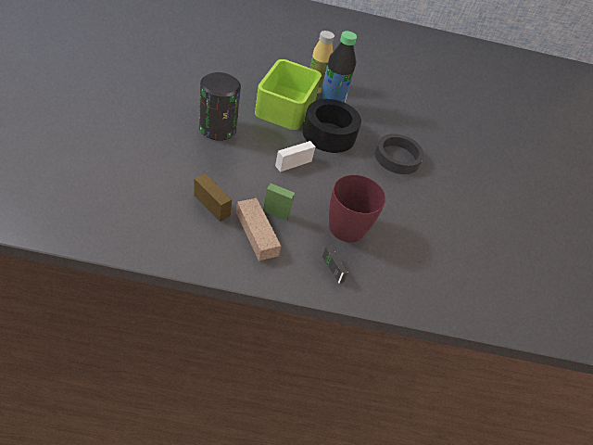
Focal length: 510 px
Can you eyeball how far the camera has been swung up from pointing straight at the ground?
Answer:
approximately 42°
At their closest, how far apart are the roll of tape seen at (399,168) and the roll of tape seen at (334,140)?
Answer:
approximately 0.045 meters
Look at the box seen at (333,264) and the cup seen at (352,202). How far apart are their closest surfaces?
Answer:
approximately 0.037 meters
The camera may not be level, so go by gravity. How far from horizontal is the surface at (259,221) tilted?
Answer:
approximately 0°
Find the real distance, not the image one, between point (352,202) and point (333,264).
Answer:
approximately 0.140 meters
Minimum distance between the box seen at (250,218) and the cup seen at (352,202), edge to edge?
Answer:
approximately 0.101 meters
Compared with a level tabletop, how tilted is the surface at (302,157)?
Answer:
approximately 90°
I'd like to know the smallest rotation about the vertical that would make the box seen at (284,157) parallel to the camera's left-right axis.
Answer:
approximately 33°
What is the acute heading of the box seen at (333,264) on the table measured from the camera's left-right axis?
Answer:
approximately 63°
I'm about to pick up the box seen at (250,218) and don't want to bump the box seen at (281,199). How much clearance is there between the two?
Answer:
approximately 0.011 meters
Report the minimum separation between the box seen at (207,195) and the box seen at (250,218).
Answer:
approximately 0.012 meters
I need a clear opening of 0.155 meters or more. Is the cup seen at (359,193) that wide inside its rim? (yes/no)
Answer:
no
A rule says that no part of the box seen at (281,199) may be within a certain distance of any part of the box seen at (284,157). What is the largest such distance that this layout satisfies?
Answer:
approximately 0.094 meters
